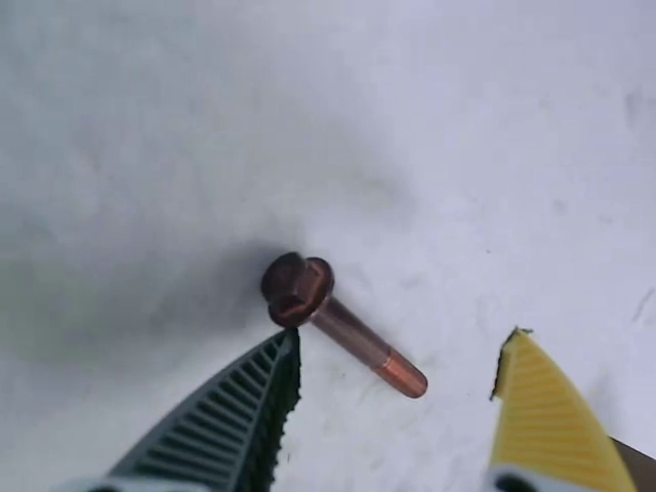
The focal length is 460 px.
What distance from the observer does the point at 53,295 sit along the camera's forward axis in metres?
0.101

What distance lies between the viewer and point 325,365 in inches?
5.61

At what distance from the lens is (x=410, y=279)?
15.6cm

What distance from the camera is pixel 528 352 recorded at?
0.104m

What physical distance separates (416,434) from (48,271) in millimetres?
132

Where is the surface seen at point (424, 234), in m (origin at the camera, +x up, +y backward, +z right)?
(0.005, -0.155, 0.032)

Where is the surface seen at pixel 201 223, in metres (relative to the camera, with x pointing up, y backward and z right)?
(0.006, -0.115, -0.032)

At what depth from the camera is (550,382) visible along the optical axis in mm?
95

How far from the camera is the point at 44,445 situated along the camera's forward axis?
104mm

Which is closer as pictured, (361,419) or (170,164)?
(170,164)

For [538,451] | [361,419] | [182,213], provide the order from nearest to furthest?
[538,451] → [182,213] → [361,419]

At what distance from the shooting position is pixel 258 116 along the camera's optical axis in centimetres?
11.8

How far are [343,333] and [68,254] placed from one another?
0.238 ft

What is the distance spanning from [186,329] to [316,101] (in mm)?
69

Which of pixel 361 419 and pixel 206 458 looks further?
pixel 361 419

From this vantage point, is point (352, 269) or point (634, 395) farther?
point (634, 395)

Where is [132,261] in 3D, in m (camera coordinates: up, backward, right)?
(-0.003, -0.108, -0.046)

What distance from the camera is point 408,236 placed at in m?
0.152

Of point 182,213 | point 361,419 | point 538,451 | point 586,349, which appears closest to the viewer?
point 538,451

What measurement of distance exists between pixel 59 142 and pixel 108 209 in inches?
0.64

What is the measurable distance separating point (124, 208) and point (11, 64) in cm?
3.5

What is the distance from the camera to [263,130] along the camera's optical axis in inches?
4.70

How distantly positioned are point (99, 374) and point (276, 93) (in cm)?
8.1
